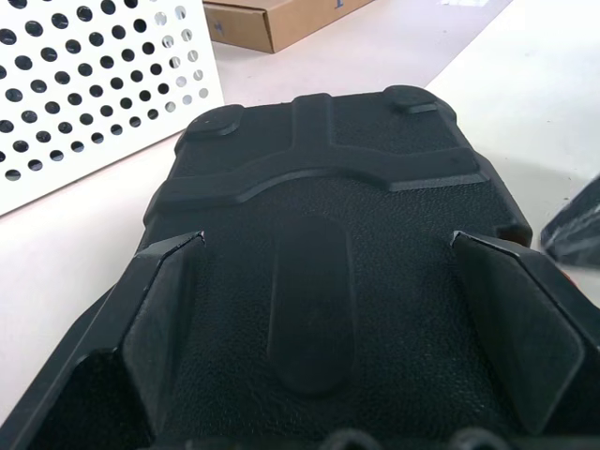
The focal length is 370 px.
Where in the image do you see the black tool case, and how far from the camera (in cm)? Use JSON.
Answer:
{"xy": [319, 235], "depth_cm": 10.6}

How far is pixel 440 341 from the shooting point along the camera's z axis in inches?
3.24

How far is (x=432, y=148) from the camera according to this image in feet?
0.427

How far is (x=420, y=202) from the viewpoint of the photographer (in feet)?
0.367

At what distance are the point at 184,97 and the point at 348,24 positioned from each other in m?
0.239

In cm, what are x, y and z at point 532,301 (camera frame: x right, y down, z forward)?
(4.3, 1.4, 6.8)

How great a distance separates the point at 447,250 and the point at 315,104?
0.319 ft

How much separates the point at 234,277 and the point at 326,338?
0.100 feet

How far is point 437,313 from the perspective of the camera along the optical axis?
0.087 m

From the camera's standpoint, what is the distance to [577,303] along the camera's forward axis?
63mm

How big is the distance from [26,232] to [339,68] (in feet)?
0.909

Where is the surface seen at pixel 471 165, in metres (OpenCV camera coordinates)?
(0.055, -0.020, 0.119)

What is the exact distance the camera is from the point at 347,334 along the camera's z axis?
85 millimetres

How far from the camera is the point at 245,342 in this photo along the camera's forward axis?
0.283ft

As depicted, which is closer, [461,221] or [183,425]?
[183,425]

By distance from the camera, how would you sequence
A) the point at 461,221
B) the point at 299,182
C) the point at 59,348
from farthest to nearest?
the point at 299,182, the point at 461,221, the point at 59,348

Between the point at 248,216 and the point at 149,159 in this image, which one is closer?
the point at 248,216

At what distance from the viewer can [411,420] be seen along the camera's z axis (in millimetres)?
72
